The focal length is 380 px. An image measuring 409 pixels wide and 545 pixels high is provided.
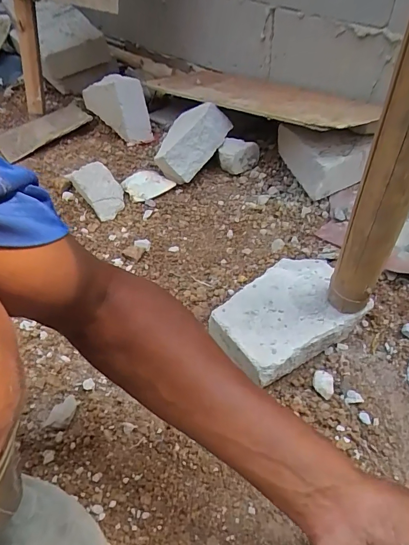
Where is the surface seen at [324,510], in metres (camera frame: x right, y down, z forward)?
(0.084, 0.167, 0.269)

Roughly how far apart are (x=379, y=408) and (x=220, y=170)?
565 millimetres

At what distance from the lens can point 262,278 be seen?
1.842 feet

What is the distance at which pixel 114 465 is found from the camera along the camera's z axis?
0.470 meters

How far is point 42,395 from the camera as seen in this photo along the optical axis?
0.545 metres

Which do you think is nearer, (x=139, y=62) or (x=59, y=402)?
(x=59, y=402)

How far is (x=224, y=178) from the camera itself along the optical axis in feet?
2.735

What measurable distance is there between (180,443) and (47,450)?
0.562ft

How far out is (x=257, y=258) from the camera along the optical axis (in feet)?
2.246

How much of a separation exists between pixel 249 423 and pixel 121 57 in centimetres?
140.1

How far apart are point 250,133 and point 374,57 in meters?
0.312

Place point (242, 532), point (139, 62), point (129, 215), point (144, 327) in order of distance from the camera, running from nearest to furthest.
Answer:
point (144, 327) < point (242, 532) < point (129, 215) < point (139, 62)

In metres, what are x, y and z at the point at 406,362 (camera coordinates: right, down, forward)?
(0.281, 0.125, 0.533)

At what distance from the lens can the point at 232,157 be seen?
81.2 centimetres

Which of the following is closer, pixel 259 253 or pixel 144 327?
pixel 144 327

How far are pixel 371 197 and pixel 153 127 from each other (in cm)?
77.9

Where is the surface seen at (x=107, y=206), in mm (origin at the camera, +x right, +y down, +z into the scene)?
(-197, -134, 778)

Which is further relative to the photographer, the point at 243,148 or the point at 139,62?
the point at 139,62

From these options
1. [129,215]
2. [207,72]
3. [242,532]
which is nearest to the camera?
[242,532]

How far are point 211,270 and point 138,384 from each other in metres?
0.380

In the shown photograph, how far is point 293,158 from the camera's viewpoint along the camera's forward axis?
2.716 feet

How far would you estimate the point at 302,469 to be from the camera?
276mm

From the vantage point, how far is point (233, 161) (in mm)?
820
